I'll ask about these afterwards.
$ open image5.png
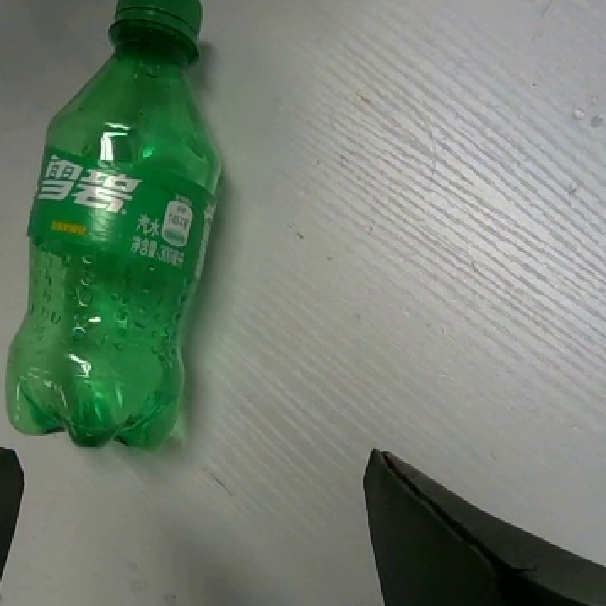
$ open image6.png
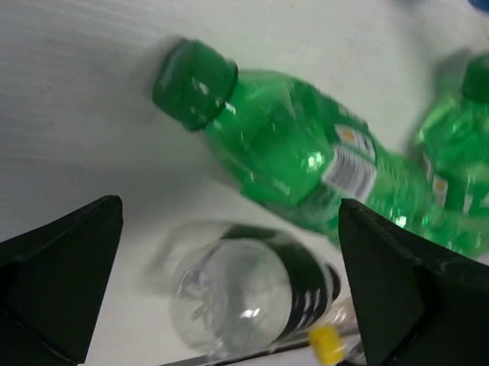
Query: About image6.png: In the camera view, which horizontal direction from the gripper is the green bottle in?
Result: right
